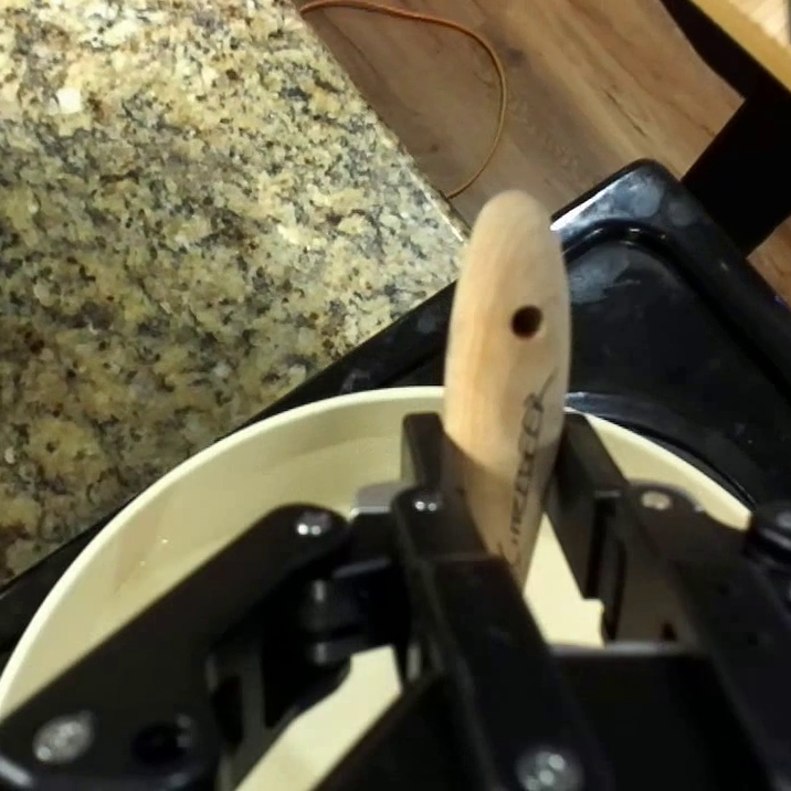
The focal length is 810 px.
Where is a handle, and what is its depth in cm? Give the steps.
Location: (509, 323)
Endpoints: (446, 381), (564, 391)
Size in pixels = sqrt((564 - 446)^2 + (391 - 381)^2) = 118 px
Real size ≈ 2.2 cm
Depth = focal length * real size / size in pixels = 810 * 2.2 / 118 = 15.1 cm
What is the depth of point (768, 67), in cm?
42.3
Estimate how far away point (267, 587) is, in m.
0.105
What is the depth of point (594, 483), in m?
0.135
